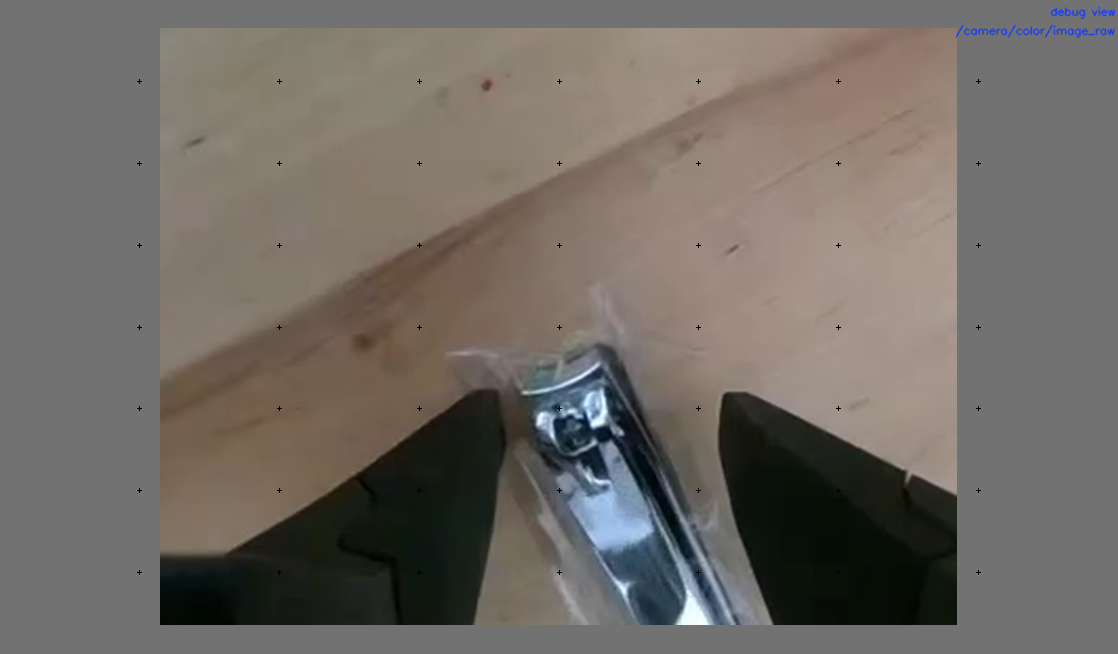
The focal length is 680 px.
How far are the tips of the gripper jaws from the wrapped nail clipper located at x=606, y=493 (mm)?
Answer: 10 mm
